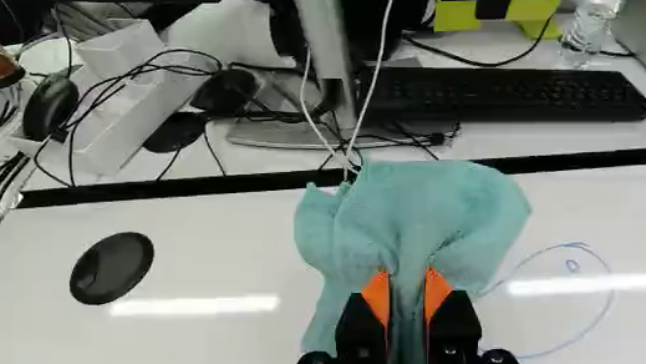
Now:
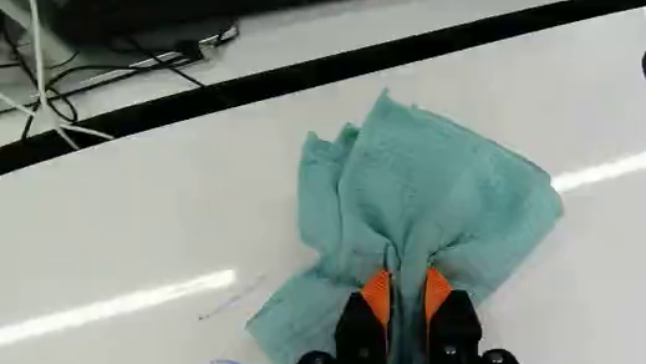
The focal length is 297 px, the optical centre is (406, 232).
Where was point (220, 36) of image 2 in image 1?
[454, 133]
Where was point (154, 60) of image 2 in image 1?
[412, 139]
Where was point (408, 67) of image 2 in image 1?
[575, 172]
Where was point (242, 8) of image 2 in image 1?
[468, 118]
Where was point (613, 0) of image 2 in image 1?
out of view
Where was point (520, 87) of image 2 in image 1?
out of view
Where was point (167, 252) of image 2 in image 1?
hidden
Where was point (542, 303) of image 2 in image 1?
out of view
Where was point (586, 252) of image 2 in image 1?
out of view
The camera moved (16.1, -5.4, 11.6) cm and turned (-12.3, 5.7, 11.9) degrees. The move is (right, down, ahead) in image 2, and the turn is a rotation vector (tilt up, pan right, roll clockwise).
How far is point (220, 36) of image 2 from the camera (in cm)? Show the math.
Match in image 1: (454, 133)
Lens distortion: small
Without the rotation = (454, 133) rotated by (12.3, -5.7, -11.9) degrees = (397, 51)
Parallax in x = 397 - 220 = 177 px
Pixels from centre = 397 - 406 = -9 px
Depth = (focal length * move right - pixels from centre * move ahead) / parallax = (297 * 16.1 - (-9) * 11.6) / 177 = (4781.7 - (-104.4)) / 177 = 4886.1 / 177 = 27.6 cm
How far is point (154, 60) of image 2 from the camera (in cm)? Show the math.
Match in image 1: (412, 139)
Lens distortion: small
Without the rotation = (412, 139) rotated by (12.3, -5.7, -11.9) degrees = (353, 66)
Parallax in x = 353 - 154 = 199 px
Pixels from centre = 353 - 406 = -53 px
Depth = (focal length * move right - pixels from centre * move ahead) / parallax = (297 * 16.1 - (-53) * 11.6) / 199 = (4781.7 - (-614.8)) / 199 = 5396.5 / 199 = 27.1 cm
